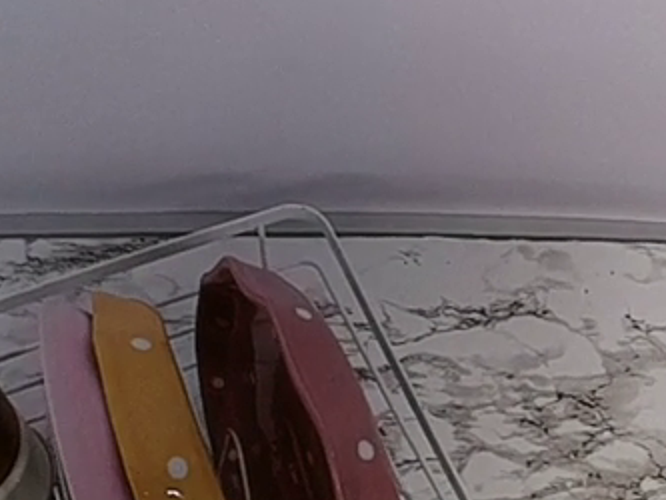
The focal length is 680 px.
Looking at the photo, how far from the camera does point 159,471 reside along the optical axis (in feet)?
0.62

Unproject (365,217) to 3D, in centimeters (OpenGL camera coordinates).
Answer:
(2.4, 2.5, -51.6)

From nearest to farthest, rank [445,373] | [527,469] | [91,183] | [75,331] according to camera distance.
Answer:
1. [75,331]
2. [527,469]
3. [445,373]
4. [91,183]

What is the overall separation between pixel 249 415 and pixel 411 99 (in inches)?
9.31

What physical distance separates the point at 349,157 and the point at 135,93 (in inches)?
6.30

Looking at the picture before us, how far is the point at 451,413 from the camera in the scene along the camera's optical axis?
1.356ft

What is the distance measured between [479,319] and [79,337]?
0.30 metres

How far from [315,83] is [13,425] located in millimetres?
278

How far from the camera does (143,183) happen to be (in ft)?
1.66

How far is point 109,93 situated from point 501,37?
0.26 metres

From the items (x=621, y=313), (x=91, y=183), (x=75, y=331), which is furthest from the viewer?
(x=91, y=183)

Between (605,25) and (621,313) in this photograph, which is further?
(621,313)

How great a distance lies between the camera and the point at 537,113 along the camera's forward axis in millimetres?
454

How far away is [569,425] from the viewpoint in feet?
1.33

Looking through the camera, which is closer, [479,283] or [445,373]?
[445,373]

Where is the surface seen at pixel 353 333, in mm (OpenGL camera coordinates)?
(13, -55, -444)

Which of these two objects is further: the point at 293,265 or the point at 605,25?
the point at 293,265

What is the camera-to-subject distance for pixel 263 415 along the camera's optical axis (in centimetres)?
32.5

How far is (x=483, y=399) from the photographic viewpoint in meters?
0.42

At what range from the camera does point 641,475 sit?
0.38m

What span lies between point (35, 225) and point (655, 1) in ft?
1.57

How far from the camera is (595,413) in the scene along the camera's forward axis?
412mm

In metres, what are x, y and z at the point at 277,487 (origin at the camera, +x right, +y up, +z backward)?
(-0.029, -0.110, -0.305)
